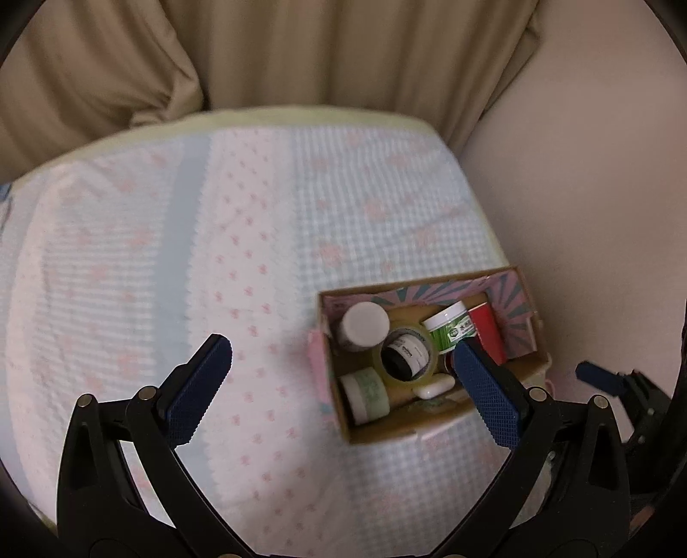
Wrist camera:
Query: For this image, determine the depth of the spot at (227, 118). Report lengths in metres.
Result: 0.504m
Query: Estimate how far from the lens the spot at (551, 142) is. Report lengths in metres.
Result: 0.444m
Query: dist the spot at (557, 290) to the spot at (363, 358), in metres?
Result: 0.499m
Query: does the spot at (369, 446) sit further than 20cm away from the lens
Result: Yes
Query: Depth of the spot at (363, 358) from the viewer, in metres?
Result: 0.331m
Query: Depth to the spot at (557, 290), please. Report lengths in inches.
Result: 18.4in
